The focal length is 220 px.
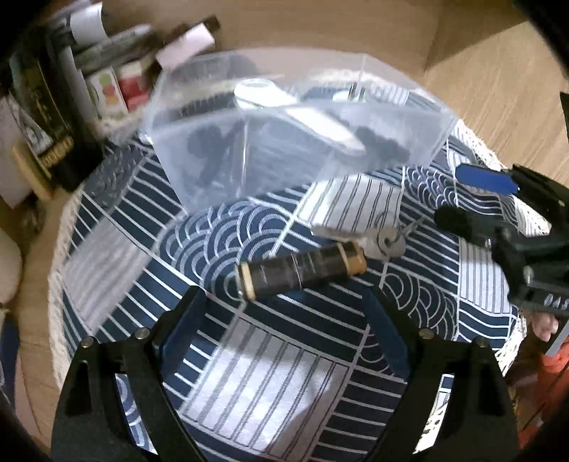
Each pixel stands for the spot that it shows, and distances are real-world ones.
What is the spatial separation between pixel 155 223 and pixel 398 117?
19.1cm

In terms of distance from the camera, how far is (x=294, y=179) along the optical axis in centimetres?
15.5

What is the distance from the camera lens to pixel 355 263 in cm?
12.6

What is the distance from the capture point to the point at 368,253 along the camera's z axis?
0.141 m

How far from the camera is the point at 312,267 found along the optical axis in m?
0.123

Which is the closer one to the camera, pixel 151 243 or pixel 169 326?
pixel 169 326

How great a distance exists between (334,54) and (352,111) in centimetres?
17.2

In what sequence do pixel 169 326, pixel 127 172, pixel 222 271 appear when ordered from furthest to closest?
pixel 127 172, pixel 222 271, pixel 169 326

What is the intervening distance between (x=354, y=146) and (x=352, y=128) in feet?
0.067

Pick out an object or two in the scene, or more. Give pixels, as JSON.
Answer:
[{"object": "clear box", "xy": [284, 117]}]

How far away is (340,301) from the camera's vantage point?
0.403 feet

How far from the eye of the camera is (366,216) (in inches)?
6.14

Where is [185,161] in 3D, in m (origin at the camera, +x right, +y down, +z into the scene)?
(-0.053, -0.036, 0.105)

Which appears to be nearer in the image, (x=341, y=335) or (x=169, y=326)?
(x=169, y=326)

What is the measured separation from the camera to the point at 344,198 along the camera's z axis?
163 mm

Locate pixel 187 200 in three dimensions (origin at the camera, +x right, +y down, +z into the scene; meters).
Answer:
(-0.064, -0.019, 0.132)

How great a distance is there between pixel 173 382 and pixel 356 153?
195 mm

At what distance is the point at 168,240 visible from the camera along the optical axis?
0.133 m
